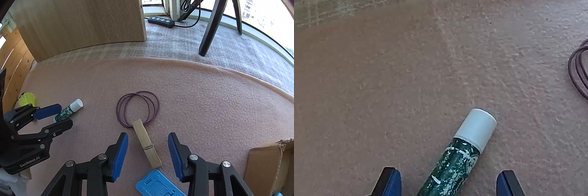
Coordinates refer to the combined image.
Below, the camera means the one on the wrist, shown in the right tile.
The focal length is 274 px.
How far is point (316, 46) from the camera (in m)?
0.160
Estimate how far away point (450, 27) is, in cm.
17.1
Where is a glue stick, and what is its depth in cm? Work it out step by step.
Location: (447, 178)
Edge pixels: (433, 167), (462, 186)
Size in pixels = √((462 − 433)² + (186 − 167)²) = 35 px
Real size ≈ 1.5 cm
Depth = focal length × real size ÷ size in pixels = 274 × 1.5 ÷ 35 = 11.7 cm
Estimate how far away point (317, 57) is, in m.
0.157
